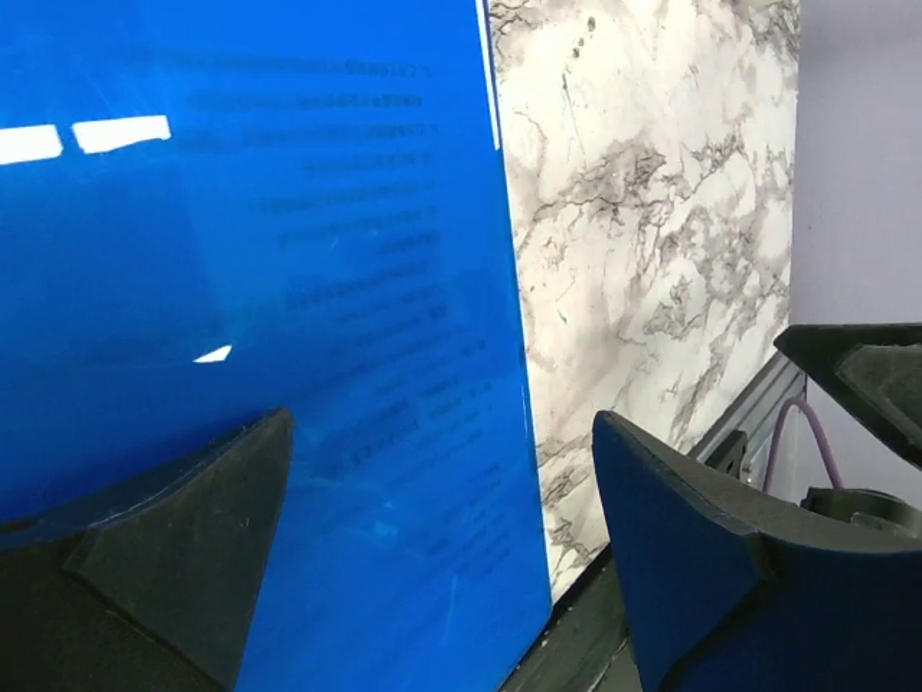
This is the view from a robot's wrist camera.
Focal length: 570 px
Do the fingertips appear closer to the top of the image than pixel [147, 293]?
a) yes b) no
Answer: b) no
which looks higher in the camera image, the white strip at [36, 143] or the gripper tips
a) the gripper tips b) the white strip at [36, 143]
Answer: b) the white strip at [36, 143]
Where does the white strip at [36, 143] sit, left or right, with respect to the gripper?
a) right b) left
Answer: b) left
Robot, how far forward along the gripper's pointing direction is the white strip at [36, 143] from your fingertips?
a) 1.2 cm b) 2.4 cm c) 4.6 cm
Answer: b) 2.4 cm
